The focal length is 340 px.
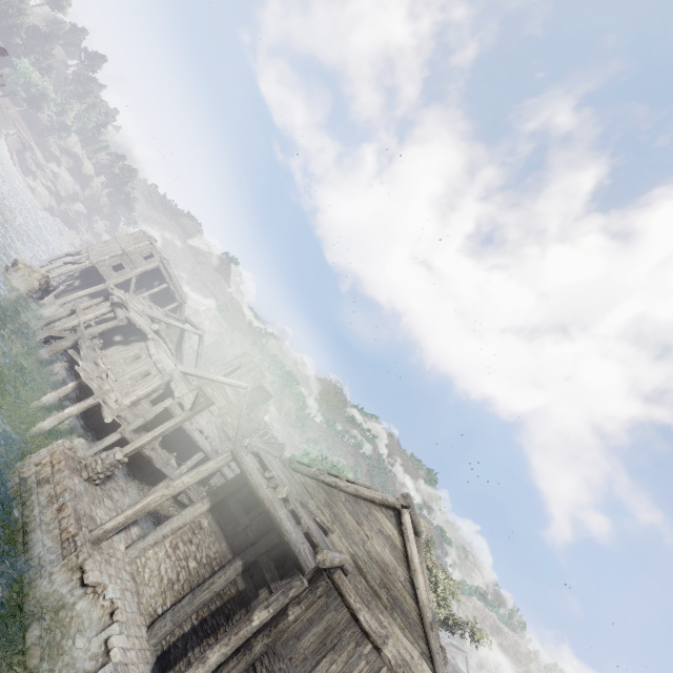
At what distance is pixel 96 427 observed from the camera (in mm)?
17516

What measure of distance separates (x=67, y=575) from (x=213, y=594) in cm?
404

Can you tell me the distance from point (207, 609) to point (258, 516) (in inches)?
112

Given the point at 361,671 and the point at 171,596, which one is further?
the point at 171,596

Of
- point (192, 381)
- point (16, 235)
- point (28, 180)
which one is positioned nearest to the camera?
point (192, 381)

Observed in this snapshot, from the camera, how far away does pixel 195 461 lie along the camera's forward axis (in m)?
19.8

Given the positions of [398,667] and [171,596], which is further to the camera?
[171,596]

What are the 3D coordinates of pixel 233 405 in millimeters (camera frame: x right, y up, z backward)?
(-7051, -4737, -23141)

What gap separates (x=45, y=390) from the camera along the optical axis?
55.8 feet

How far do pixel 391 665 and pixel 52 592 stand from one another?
9281 mm

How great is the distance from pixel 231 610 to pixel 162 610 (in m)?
2.21

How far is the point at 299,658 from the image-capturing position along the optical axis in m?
9.50

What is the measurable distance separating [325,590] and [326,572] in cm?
51

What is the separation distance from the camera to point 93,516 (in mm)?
10781

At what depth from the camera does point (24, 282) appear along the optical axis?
23.8 meters

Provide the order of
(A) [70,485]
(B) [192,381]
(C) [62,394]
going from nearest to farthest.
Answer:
(A) [70,485] → (C) [62,394] → (B) [192,381]

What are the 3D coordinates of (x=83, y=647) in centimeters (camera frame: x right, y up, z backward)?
(-644, -791, -856)

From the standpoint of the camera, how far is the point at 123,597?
984 centimetres

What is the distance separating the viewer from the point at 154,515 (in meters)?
17.7

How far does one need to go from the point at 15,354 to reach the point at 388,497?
18966mm

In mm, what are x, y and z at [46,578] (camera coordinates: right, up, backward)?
(-7614, -6370, -8844)

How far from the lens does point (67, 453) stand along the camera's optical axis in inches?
455
